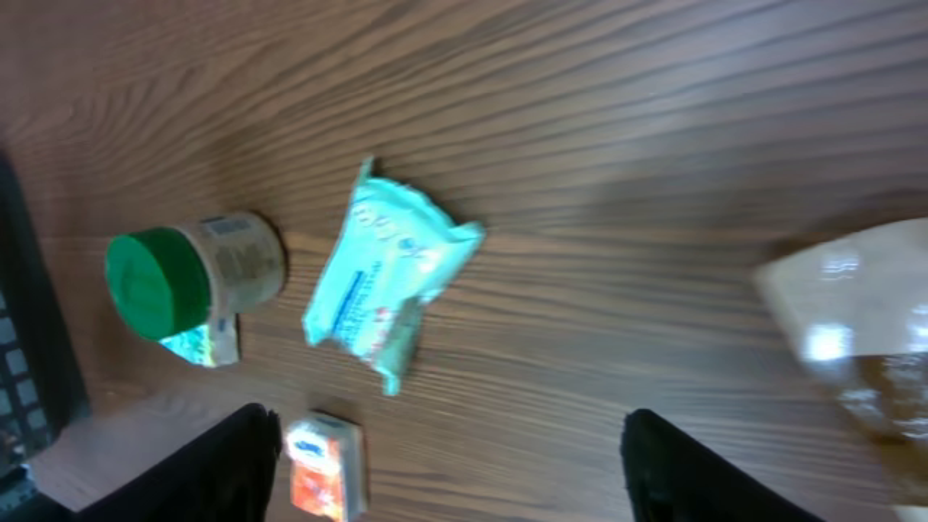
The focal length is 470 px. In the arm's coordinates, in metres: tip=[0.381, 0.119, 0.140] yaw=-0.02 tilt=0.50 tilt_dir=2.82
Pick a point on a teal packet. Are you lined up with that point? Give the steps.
Teal packet: pixel (403, 248)
Where the gripper would land: (606, 255)
Gap right in the image: about -0.099 m
Gap up in the image: about -0.004 m
Image right, in the arm's axes = (cos(yaw), sin(yaw)) = (cos(-0.02), sin(-0.02)) = (1.000, -0.020)
Image up, in the arm's axes = (-sin(yaw), cos(yaw)) = (0.020, 1.000)
Move = gap right * image right + gap up * image up = -0.099 * (1.000, -0.020) + (-0.004) * (0.020, 1.000) = (-0.099, -0.002) m
Goal = tip + move = (0.381, 0.119) + (-0.099, -0.002) = (0.282, 0.117) m
Distance to move = sqrt((-0.099)^2 + (-0.002)^2) = 0.099 m
Lined up (within 0.02 m)? 0.099 >= 0.02, so no
